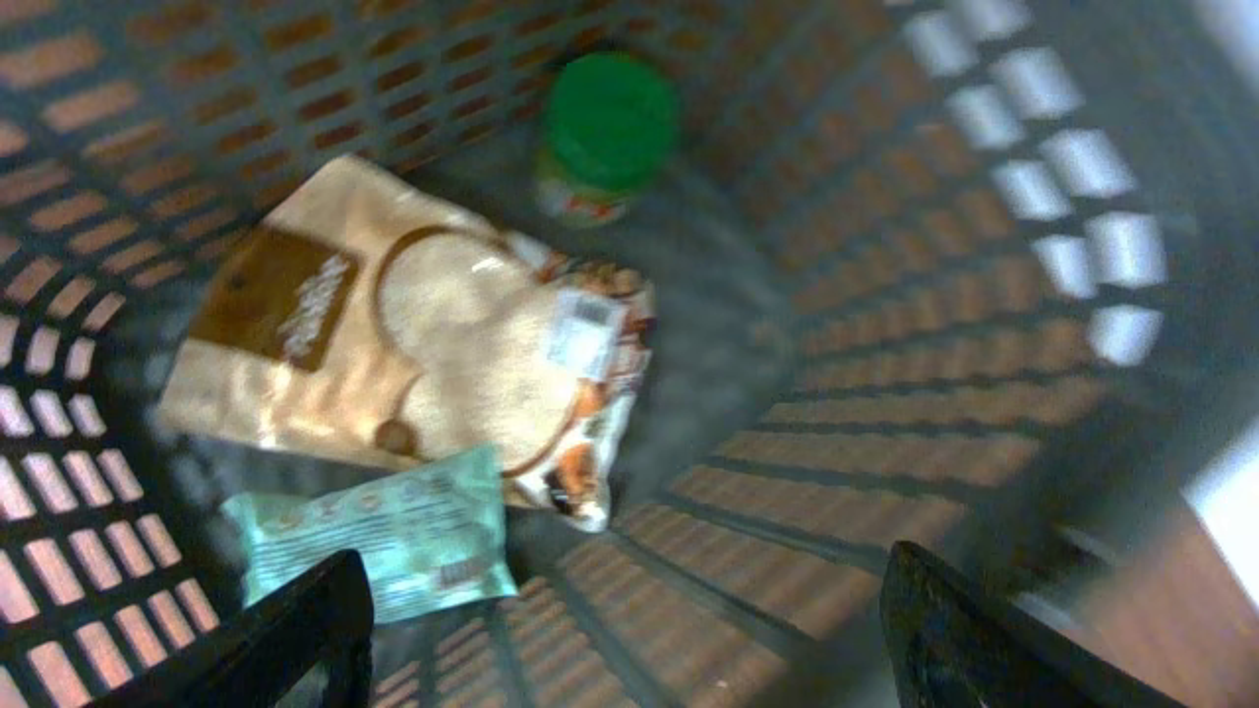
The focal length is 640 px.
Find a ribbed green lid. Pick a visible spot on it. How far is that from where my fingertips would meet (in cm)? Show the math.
Where the fingertips would meet: pixel (624, 581), depth ≈ 9.5 cm
Ribbed green lid: pixel (614, 99), depth ≈ 32.5 cm
Ahead = object depth − fingertip depth = 32.5 − 9.5 = 23.0 cm
Right of the fingertips ≈ -0.7 cm
Down from the fingertips ≈ -16.4 cm
Straight-line distance = √(ahead² + right² + down²) = √(23.0² + (-0.7)² + (-16.4)²) = 28.3 cm
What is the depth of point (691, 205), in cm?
41.7
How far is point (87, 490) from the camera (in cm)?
26.8
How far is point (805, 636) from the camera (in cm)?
17.1
